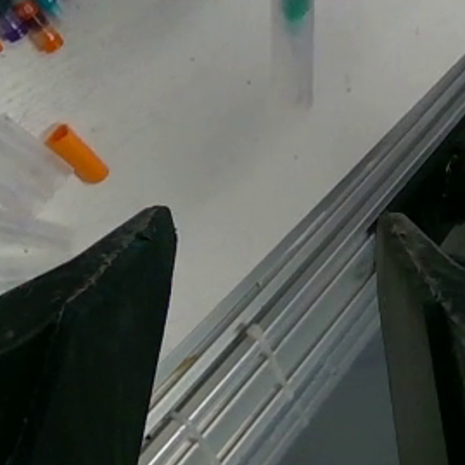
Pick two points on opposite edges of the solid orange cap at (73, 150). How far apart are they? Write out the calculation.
Real size ≈ 3.3 cm
Edges: (51, 129), (103, 180)
Size in the image = √((103 − 51)² + (180 − 129)²) = 73 px
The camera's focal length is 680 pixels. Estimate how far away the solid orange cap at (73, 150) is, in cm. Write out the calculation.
Distance = focal length × real size / size in the image = 680 × 3.3 / 73 = 30.7 cm
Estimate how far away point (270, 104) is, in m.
0.410
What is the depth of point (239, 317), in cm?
41.5
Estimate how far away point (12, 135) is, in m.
0.287
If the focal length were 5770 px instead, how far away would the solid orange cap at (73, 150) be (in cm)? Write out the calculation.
Distance = focal length × real size / size in the image = 5770 × 3.3 / 73 = 260.8 cm
